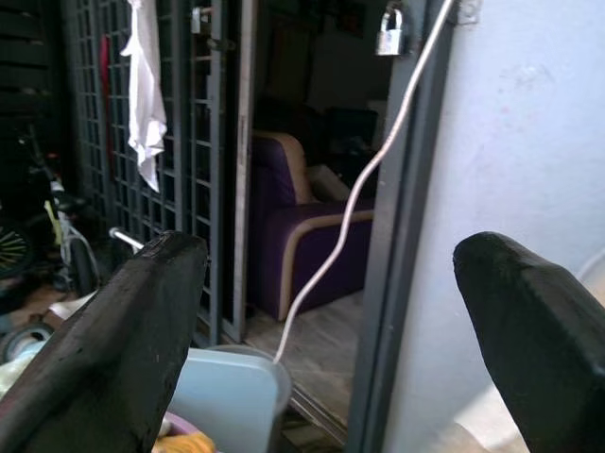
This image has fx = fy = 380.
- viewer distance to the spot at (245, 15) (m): 1.22
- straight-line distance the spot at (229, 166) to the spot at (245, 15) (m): 0.49
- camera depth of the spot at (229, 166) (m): 1.38
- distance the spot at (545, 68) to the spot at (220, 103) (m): 0.94
